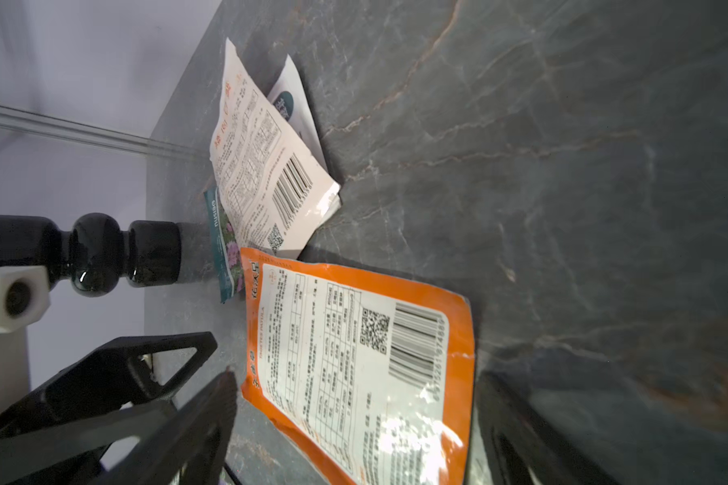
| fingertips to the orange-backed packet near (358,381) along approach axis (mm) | 28 |
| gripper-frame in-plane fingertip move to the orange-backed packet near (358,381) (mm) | right 2, down 33 |
